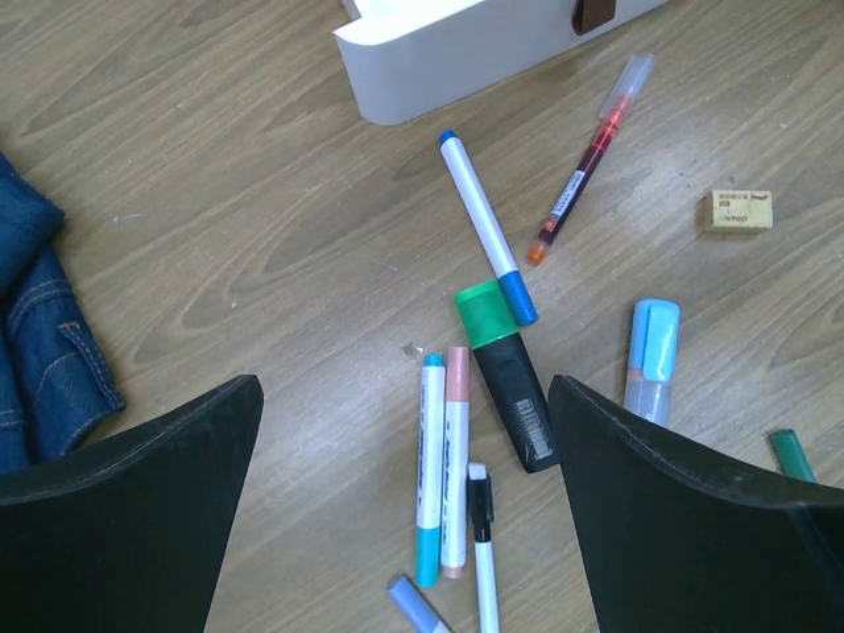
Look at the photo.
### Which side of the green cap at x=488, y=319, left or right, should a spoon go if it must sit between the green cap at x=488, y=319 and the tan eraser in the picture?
Right.

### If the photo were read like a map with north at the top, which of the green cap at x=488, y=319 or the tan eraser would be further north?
The tan eraser.

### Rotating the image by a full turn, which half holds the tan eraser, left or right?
Right.

